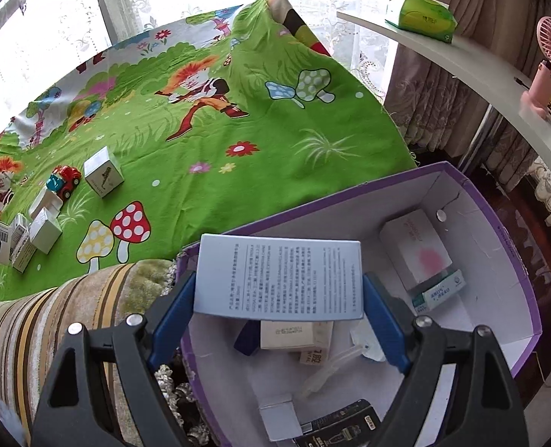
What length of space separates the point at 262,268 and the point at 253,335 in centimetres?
14.7

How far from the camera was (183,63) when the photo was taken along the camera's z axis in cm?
39.8

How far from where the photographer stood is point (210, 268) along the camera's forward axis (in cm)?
11.1

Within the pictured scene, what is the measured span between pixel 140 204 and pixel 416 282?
0.322 meters

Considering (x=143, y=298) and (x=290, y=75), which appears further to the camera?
(x=290, y=75)

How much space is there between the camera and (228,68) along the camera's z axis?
1.142ft

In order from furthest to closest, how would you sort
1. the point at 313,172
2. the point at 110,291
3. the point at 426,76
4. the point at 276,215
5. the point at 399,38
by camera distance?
the point at 426,76, the point at 399,38, the point at 313,172, the point at 276,215, the point at 110,291

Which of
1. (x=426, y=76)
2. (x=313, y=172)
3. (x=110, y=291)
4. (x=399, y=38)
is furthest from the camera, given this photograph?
(x=426, y=76)

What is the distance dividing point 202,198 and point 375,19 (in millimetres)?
516

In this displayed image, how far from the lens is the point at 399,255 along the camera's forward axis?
0.821 ft

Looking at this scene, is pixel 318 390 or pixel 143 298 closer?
pixel 143 298

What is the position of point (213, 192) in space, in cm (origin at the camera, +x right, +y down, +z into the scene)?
(-6.0, -2.9, 21.8)

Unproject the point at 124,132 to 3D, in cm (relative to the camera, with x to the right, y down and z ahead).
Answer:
(-26.2, -15.3, 31.8)

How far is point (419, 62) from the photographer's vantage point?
0.560 m

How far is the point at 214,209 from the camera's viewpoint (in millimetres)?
206

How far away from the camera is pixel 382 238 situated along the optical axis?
0.930ft

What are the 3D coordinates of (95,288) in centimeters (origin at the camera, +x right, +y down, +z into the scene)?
(-13.4, 5.1, 13.2)

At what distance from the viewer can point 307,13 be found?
45.8 centimetres

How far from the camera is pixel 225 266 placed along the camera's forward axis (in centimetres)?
11.2

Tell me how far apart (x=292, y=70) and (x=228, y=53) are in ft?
0.573

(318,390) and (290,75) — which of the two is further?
(290,75)

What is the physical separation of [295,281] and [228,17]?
65.5 cm

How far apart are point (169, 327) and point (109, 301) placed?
90 millimetres
